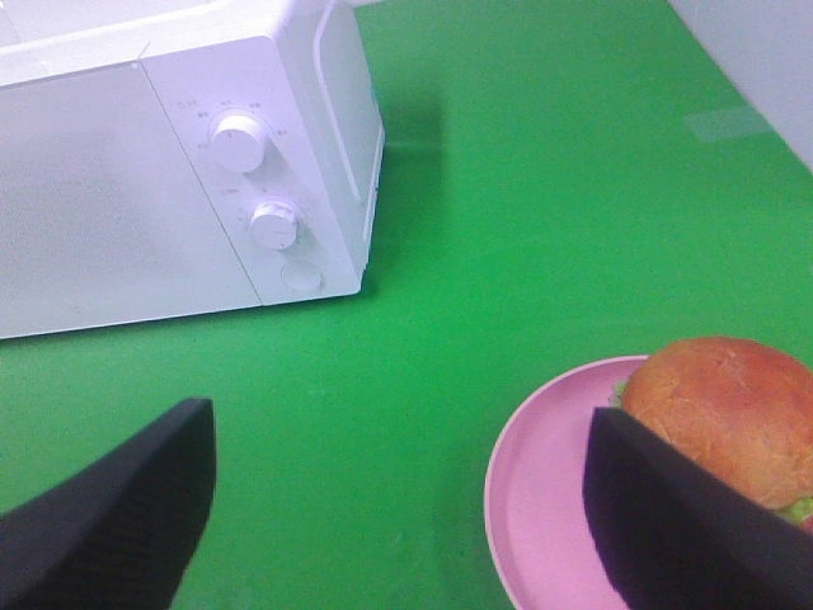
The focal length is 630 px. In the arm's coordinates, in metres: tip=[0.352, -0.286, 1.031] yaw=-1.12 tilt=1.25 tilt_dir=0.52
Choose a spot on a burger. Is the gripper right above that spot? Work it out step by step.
Burger: pixel (723, 412)
Going straight down, the gripper lands: below the image
Error right in the image: about 0.123 m
Error up in the image: about 0.119 m
Image right, in the arm's axes = (cos(yaw), sin(yaw)) = (cos(-1.12), sin(-1.12)) = (0.436, -0.900)
Image up, in the arm's axes = (-sin(yaw), cos(yaw)) = (0.900, 0.436)
Move = error right * image right + error up * image up = 0.123 * (0.436, -0.900) + 0.119 * (0.900, 0.436) = (0.161, -0.059) m
Target = tip + move = (0.352, -0.286) + (0.161, -0.059) = (0.513, -0.345) m
Distance to move = sqrt(0.161^2 + (-0.059)^2) = 0.171 m
Lined up (within 0.02 m)? 0.171 >= 0.02, so no
